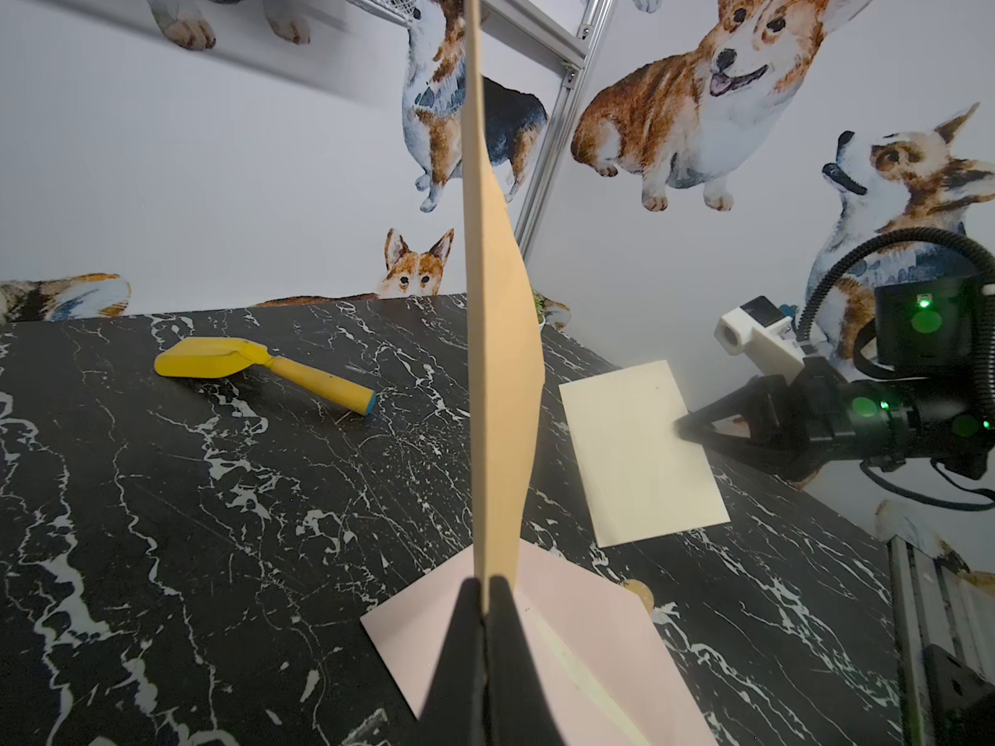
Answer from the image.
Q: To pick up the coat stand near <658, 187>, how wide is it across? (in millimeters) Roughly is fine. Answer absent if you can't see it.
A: absent
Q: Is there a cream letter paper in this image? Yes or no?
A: yes
